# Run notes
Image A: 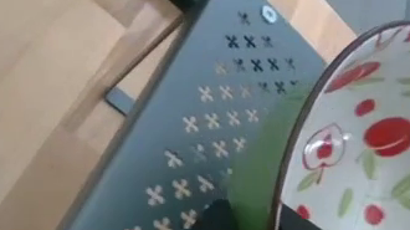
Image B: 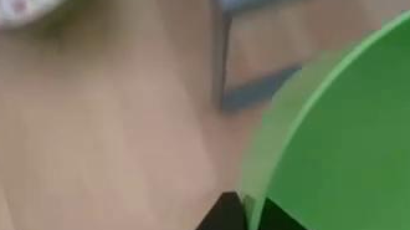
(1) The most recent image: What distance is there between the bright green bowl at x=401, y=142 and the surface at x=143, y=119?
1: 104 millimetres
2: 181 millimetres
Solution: 2
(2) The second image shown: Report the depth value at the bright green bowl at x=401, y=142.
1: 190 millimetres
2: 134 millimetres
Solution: 2
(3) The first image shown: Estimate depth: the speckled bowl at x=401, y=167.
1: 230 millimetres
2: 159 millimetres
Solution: 2
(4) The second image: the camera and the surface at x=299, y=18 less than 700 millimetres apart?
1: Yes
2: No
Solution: 1
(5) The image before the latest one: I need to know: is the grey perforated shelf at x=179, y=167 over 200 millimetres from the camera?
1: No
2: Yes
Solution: 1
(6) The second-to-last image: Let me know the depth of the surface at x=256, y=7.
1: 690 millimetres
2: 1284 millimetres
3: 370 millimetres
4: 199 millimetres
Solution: 4
